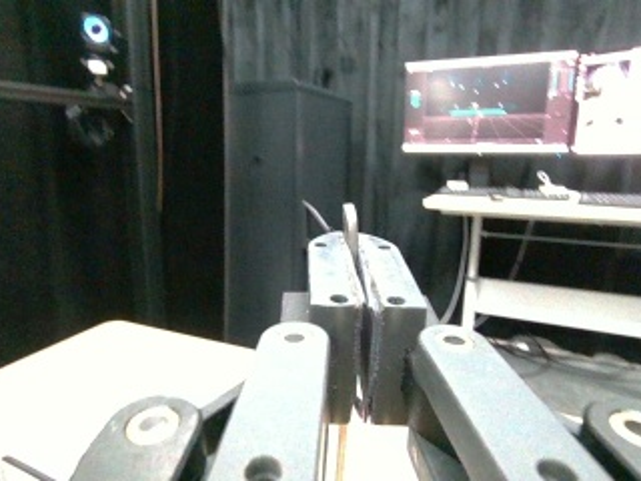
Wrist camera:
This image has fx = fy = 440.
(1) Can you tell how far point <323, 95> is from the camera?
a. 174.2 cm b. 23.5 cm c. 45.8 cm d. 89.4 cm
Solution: a.
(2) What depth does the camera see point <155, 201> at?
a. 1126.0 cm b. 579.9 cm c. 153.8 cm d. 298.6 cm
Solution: c.
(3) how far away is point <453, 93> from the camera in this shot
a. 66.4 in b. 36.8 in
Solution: a.
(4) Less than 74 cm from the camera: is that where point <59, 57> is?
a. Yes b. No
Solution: b.
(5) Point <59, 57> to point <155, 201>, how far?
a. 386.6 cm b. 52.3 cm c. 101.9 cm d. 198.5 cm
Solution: b.
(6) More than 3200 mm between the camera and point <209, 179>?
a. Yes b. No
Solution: b.
